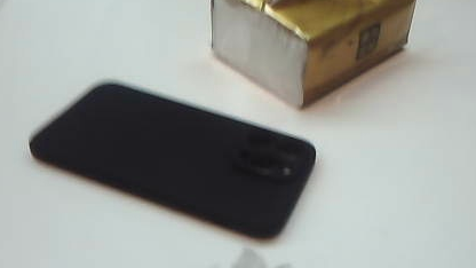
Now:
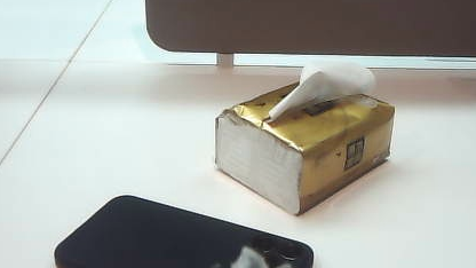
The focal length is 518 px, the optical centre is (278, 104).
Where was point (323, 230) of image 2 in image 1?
[327, 126]
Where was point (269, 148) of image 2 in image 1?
[271, 34]
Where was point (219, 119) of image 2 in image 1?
[214, 0]
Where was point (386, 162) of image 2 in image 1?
[402, 50]
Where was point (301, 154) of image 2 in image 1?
[307, 43]
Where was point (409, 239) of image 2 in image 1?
[422, 138]
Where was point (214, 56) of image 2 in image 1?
out of view
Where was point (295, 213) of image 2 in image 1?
[298, 106]
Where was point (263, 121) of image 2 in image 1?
[265, 4]
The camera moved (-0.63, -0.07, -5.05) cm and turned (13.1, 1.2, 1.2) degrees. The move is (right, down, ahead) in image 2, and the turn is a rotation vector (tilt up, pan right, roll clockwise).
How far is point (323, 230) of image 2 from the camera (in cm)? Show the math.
Same point in image 1: (327, 126)
Lens distortion: small
With the camera's turn undone = (327, 126) rotated by (-13.1, -1.2, -1.2) degrees = (319, 247)
Disparity in y = 247 − 230 = 17 px
Pixels from centre = 247 − 104 = 143 px
Depth = (focal length × move down − pixels from centre × move ahead) ÷ disparity = (518 × (-0.07) − 143 × (-5.05)) ÷ 17 = (-36.26 − (-722.15)) ÷ 17 = 685.89 ÷ 17 = 40.3 cm
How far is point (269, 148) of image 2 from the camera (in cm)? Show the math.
Same point in image 1: (271, 34)
Lens distortion: small
With the camera's turn undone = (271, 34) rotated by (-13.1, -1.2, -1.2) degrees = (260, 153)
Disparity in x = 260 − 269 = -9 px, too small to triangulate
Depth ≈ 40.8 cm
